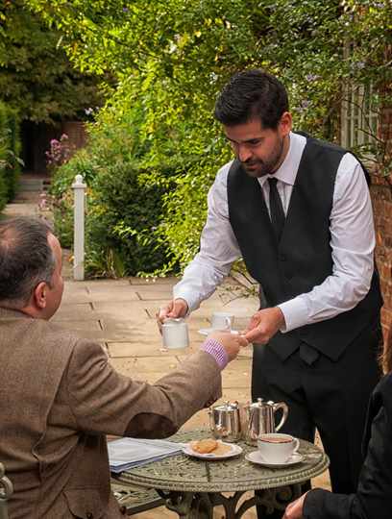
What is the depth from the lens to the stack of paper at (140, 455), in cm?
380.6
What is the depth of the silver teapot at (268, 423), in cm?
378.5
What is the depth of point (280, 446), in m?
3.561
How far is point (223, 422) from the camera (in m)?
3.875
